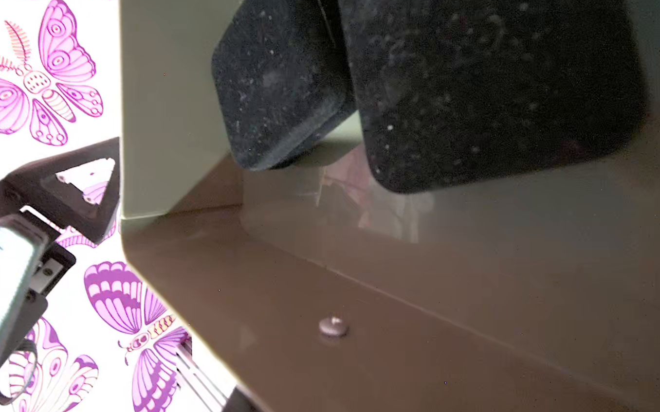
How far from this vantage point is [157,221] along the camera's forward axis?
0.152 metres

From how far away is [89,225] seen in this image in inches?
9.08

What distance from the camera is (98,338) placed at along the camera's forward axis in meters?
0.614

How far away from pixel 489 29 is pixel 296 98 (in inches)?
2.29

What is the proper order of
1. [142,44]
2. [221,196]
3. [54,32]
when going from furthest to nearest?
[54,32]
[221,196]
[142,44]

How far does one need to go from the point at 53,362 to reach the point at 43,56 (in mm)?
463

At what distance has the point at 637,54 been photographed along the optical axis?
0.209 feet

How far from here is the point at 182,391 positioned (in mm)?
715

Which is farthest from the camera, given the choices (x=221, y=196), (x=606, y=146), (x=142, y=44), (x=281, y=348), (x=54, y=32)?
(x=54, y=32)

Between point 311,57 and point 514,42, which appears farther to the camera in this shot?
point 311,57

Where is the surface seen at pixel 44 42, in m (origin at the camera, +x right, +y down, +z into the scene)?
(-0.450, -0.241, 0.499)

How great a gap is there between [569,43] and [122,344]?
771 millimetres

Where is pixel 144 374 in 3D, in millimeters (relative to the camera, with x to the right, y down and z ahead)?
(-360, 301, 679)

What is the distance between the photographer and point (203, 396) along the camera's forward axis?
2.114ft

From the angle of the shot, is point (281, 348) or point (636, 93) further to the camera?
point (281, 348)

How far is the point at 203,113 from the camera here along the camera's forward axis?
153 mm

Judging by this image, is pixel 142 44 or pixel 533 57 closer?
pixel 533 57

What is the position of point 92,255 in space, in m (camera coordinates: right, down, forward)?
(-0.412, 0.077, 0.589)

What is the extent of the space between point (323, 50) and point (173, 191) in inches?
3.85

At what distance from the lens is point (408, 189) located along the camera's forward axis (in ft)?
0.287

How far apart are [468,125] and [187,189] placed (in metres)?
0.131

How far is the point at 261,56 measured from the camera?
0.366 feet

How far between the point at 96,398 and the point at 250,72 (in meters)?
0.733
